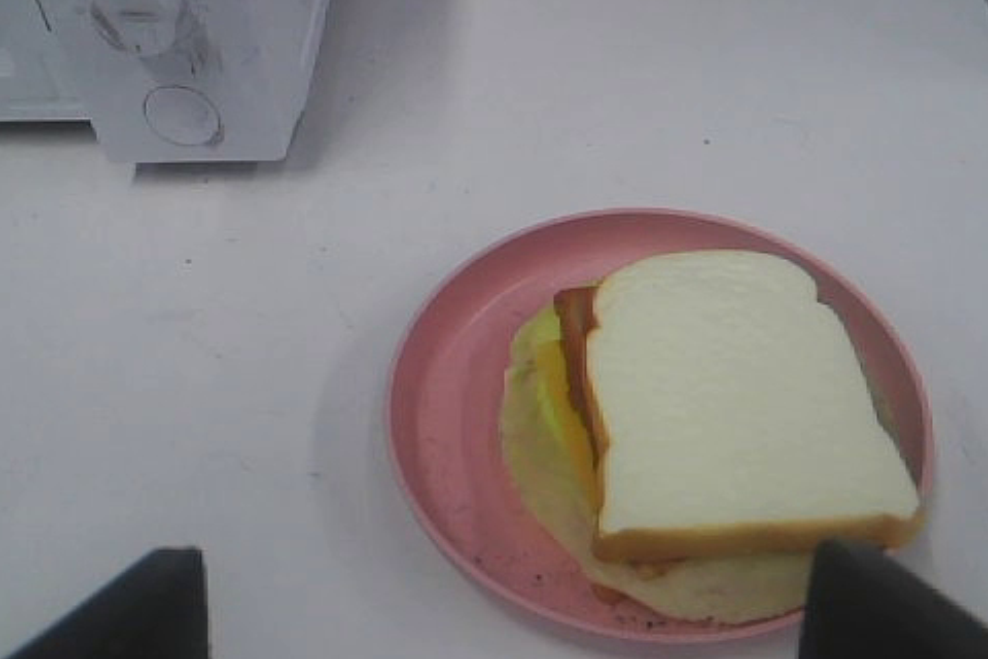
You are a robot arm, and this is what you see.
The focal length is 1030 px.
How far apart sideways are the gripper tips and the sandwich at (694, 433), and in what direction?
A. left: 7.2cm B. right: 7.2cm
B
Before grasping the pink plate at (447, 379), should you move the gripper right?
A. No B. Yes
A
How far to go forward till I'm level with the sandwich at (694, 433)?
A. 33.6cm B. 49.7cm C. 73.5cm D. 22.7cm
D
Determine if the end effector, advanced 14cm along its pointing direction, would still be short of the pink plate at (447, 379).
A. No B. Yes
B
